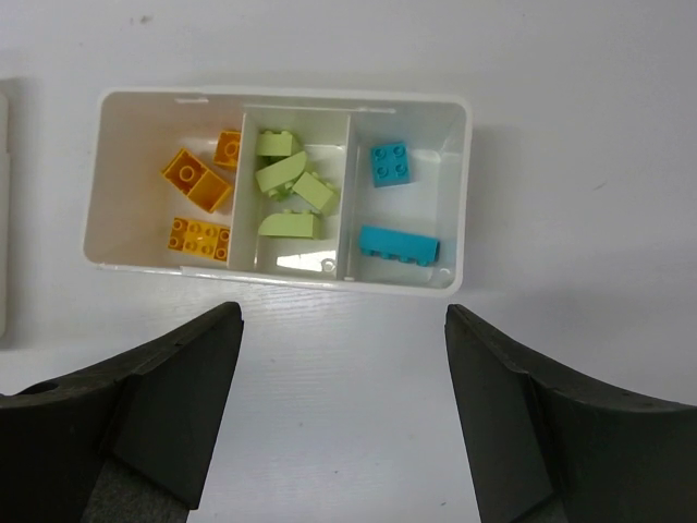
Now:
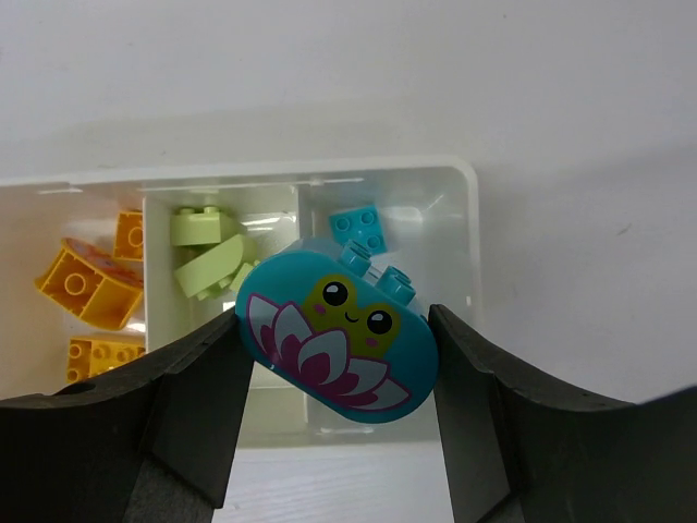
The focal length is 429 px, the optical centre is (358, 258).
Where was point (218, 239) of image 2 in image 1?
[289, 153]
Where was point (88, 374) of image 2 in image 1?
[182, 244]
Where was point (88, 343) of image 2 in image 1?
[186, 222]
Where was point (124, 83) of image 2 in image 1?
[234, 43]
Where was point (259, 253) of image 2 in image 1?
[317, 169]
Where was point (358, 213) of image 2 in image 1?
[392, 146]
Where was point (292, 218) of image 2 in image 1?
[343, 148]
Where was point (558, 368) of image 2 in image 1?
[533, 287]
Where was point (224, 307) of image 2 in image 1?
[283, 210]
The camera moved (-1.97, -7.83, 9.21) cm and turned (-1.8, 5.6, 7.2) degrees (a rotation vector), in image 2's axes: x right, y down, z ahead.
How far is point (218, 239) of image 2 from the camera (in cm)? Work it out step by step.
Same point in image 1: (289, 153)
Lens distortion: small
Without the rotation = (289, 153) rotated by (1.8, -5.6, -7.2) degrees = (231, 149)
Shift in y = 149 - 239 = -90 px
Pixels from centre = 149 - 258 = -109 px
Depth = (focal length * move down - pixels from centre * move ahead) / shift = (429 * (-7.83) - (-109) * 9.21) / (-90) = (-3359.07 - (-1003.89)) / (-90) = -2355.18 / (-90) = 26.2 cm
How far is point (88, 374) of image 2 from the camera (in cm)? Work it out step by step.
Same point in image 1: (182, 244)
Lens distortion: small
Without the rotation = (182, 244) rotated by (1.8, -5.6, -7.2) degrees = (129, 256)
Shift in y = 256 - 374 = -118 px
Pixels from centre = 256 - 258 = -2 px
Depth = (focal length * move down - pixels from centre * move ahead) / shift = (429 * (-7.83) - (-2) * 9.21) / (-118) = (-3359.07 - (-18.42)) / (-118) = -3340.65 / (-118) = 28.3 cm
